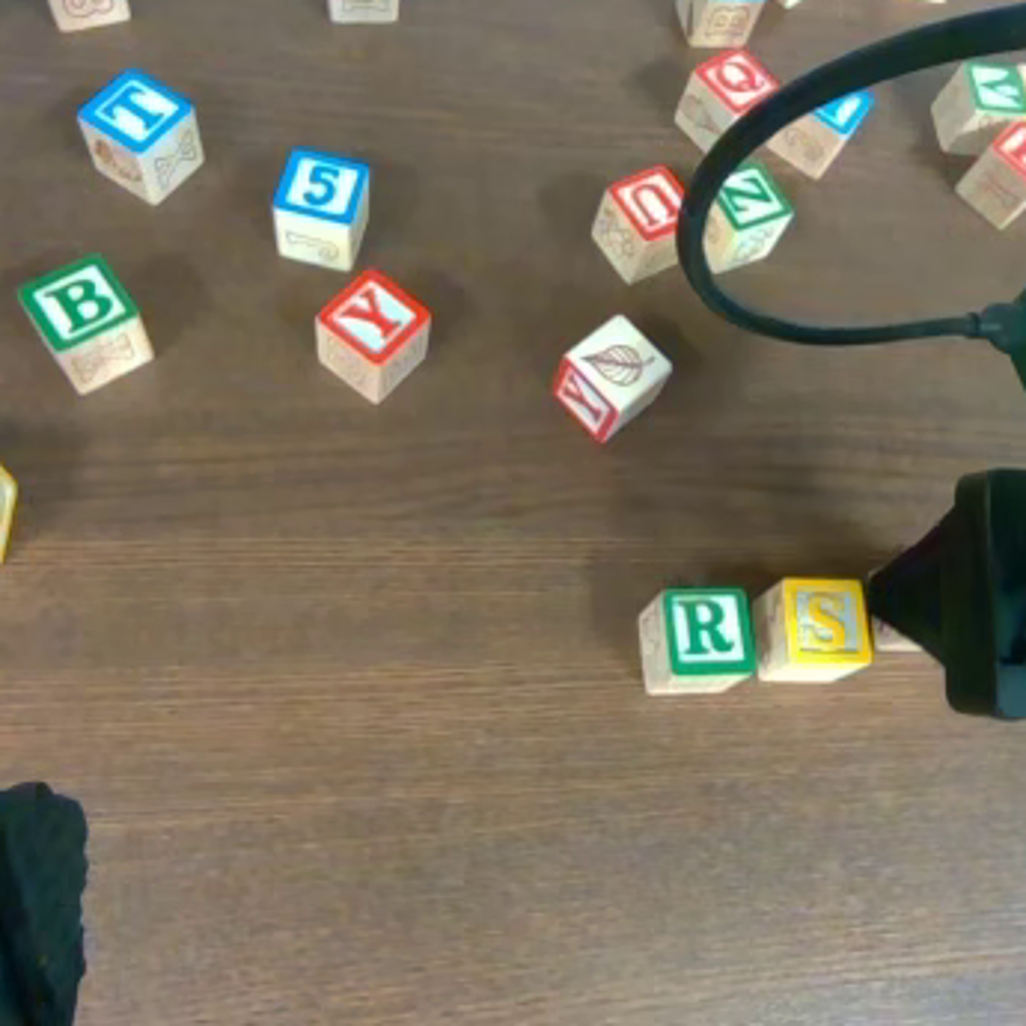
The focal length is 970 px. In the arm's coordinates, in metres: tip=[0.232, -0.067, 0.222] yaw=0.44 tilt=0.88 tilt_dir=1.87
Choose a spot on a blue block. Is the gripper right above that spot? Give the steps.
Blue block: at (138, 108)
Where the gripper would land: (422, 884)
Gap right in the image: about -0.128 m
Gap up in the image: about 0.267 m
Image right, in the arm's axes = (cos(yaw), sin(yaw)) = (cos(0.44), sin(0.44)) = (0.905, 0.426)
Image up, in the arm's axes = (-sin(yaw), cos(yaw)) = (-0.426, 0.905)
Move = gap right * image right + gap up * image up = -0.128 * (0.905, 0.426) + 0.267 * (-0.426, 0.905) = (-0.230, 0.187) m
Goal = tip + move = (0.232, -0.067) + (-0.230, 0.187) = (0.002, 0.120) m
Length of the move = sqrt((-0.230)^2 + 0.187^2) = 0.296 m
Lined up (within 0.02 m)? 0.296 >= 0.02, so no
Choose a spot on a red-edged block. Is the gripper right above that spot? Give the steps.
Red-edged block: at (370, 325)
Where the gripper would land: (422, 884)
Gap right in the image: about -0.033 m
Gap up in the image: about 0.184 m
Image right, in the arm's axes = (cos(yaw), sin(yaw)) = (cos(0.44), sin(0.44)) = (0.905, 0.426)
Image up, in the arm's axes = (-sin(yaw), cos(yaw)) = (-0.426, 0.905)
Move = gap right * image right + gap up * image up = -0.033 * (0.905, 0.426) + 0.184 * (-0.426, 0.905) = (-0.108, 0.152) m
Goal = tip + move = (0.232, -0.067) + (-0.108, 0.152) = (0.124, 0.085) m
Length of the move = sqrt((-0.108)^2 + 0.152^2) = 0.186 m
Lined up (within 0.02 m)? 0.186 >= 0.02, so no
